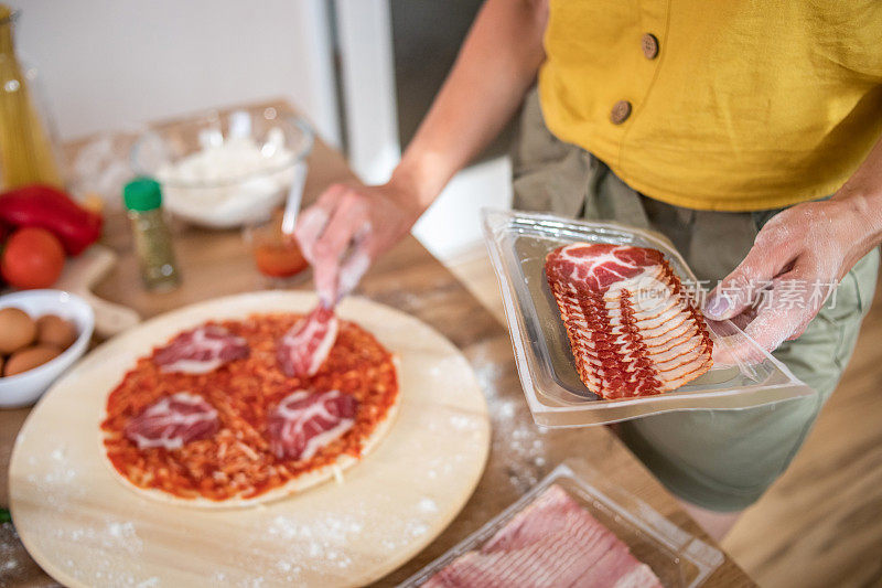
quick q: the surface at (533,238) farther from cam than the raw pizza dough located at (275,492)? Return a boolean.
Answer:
False
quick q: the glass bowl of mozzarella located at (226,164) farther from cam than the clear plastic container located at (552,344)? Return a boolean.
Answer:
True
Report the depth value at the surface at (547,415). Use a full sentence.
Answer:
Relative to the camera, the surface at (547,415) sits at a depth of 60.2 centimeters.
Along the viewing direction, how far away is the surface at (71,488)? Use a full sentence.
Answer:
The surface at (71,488) lies at roughly 89.0 centimeters from the camera.
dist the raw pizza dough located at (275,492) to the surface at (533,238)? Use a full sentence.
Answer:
The segment joining the raw pizza dough located at (275,492) and the surface at (533,238) has a length of 34.0 centimeters.
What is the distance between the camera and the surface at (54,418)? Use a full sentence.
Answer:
Measured from the camera, the surface at (54,418) is 96.0 centimeters away.
